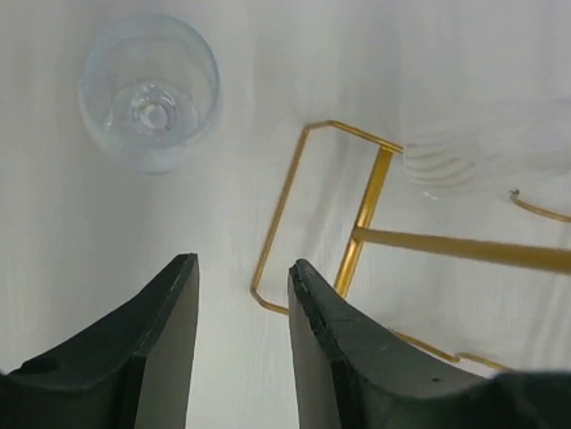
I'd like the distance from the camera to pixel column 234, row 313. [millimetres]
435

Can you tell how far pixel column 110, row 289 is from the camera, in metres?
0.410

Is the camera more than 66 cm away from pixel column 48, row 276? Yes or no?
No

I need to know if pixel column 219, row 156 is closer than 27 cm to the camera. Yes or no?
No

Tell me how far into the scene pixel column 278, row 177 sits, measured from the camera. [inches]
17.2

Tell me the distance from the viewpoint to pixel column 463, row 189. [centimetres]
48.0

